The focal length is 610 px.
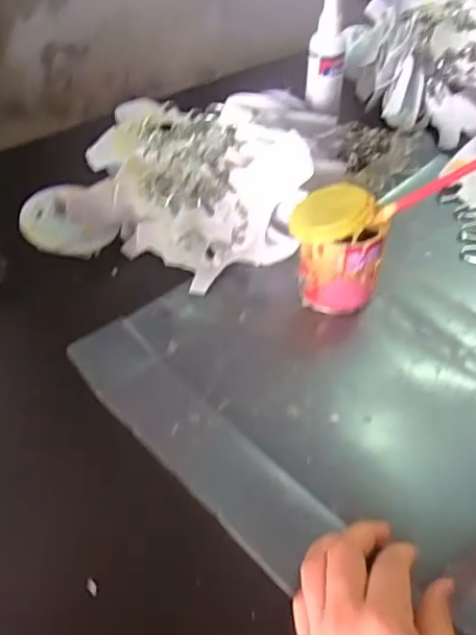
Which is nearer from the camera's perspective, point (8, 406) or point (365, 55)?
point (8, 406)

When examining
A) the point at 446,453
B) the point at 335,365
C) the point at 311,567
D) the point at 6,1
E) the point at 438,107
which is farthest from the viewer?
the point at 6,1

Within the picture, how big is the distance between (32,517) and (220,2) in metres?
0.73

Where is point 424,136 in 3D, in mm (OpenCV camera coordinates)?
(205, -197, 676)

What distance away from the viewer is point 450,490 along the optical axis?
402 millimetres

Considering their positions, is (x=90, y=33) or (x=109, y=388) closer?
(x=109, y=388)

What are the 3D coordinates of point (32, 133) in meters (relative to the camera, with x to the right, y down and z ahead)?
(-0.278, -0.247, 0.835)

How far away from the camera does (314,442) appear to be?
16.66 inches

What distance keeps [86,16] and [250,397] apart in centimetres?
56.8

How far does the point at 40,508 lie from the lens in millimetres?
562

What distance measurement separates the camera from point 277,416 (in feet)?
1.44

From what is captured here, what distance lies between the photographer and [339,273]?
474mm

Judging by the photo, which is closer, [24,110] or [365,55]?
[365,55]

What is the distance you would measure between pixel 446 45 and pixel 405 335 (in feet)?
1.22

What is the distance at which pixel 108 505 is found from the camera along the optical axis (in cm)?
58.1

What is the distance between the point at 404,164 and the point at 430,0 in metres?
0.33

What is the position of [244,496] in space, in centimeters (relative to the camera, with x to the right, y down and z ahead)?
(0.5, 11.9, 39.4)

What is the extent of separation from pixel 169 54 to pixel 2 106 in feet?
0.81

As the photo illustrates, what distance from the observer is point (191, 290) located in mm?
521

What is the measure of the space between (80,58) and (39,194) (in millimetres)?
336

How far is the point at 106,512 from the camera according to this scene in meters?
0.58

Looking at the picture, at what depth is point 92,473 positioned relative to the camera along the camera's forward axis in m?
0.58

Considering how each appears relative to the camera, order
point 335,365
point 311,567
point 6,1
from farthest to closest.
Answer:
point 6,1 → point 335,365 → point 311,567
